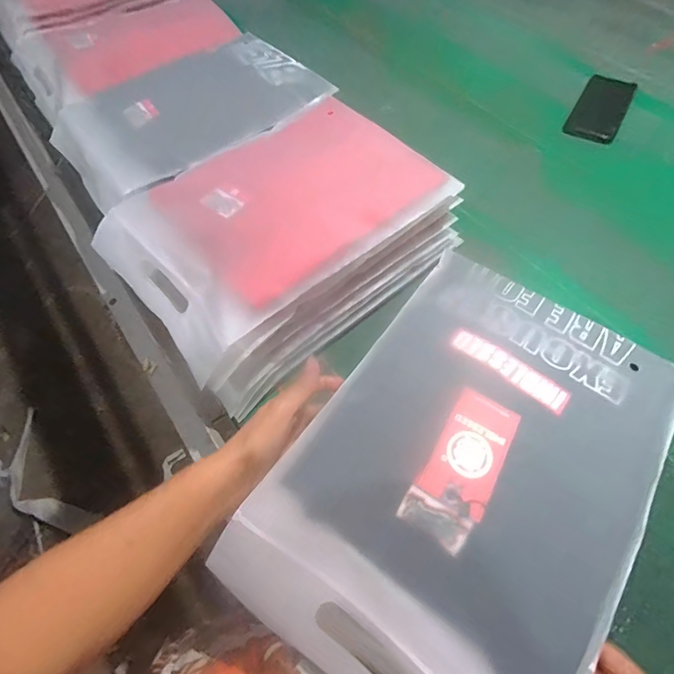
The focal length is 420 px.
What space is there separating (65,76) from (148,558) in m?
0.78

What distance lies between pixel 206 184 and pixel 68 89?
0.43 metres

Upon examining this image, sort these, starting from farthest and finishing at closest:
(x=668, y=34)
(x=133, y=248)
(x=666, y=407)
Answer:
(x=668, y=34)
(x=133, y=248)
(x=666, y=407)

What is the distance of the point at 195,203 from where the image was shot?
451 mm

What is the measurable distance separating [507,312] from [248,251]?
0.26m

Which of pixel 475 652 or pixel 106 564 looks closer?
pixel 475 652

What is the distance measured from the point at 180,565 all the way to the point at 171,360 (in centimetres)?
23.8

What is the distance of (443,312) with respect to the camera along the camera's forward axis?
0.38 meters

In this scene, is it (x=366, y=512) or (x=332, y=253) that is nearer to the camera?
(x=366, y=512)

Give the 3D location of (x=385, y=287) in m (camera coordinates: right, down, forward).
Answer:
(0.059, -0.060, 0.506)

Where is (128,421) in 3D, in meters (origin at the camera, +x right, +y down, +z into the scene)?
(-0.713, 0.287, 1.422)

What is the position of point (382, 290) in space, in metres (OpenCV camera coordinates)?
(0.055, -0.057, 0.505)

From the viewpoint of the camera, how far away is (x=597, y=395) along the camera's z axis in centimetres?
34.2

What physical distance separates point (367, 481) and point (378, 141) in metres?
0.40

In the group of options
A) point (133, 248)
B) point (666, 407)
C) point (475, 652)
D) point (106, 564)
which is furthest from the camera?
point (133, 248)

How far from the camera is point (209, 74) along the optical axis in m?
0.69

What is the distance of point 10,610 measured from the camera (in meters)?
0.27

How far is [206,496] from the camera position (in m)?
0.32

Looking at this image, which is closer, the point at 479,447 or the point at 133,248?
the point at 479,447

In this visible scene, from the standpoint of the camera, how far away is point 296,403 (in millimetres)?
348

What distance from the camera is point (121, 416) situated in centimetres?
140.9

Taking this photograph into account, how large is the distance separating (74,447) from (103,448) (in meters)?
0.09

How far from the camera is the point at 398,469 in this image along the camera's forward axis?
1.025 feet
